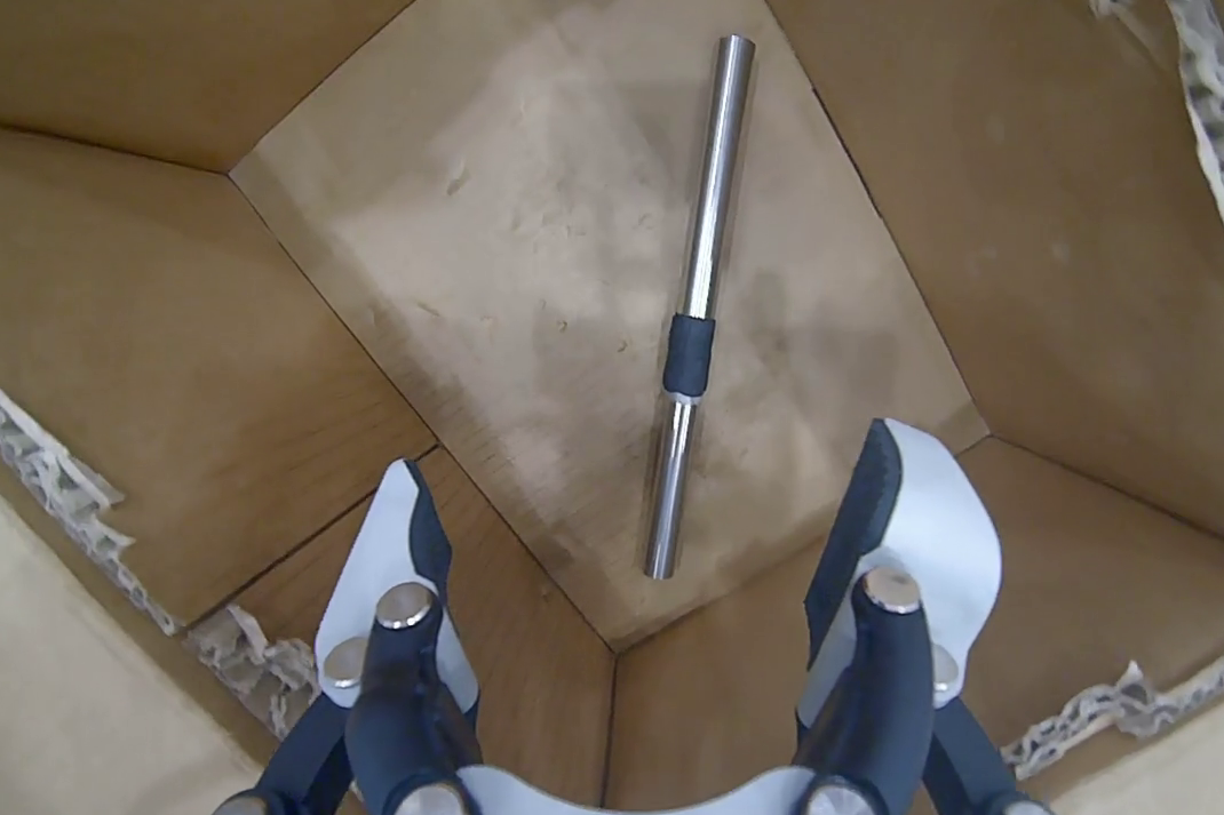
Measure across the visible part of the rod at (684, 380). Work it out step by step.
Real size ≈ 23.4 cm
Edges: (656, 579), (733, 36)
Size in pixels = √((733 − 656)² + (579 − 36)²) = 548 px
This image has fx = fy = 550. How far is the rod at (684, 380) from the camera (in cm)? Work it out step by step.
Depth = focal length × real size / size in pixels = 550 × 23.4 / 548 = 23.5 cm
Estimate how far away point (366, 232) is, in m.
0.238
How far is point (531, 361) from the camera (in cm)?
25.2
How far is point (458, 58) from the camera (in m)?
0.214
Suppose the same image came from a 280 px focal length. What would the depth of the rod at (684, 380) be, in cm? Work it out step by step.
Depth = focal length × real size / size in pixels = 280 × 23.4 / 548 = 12.0 cm
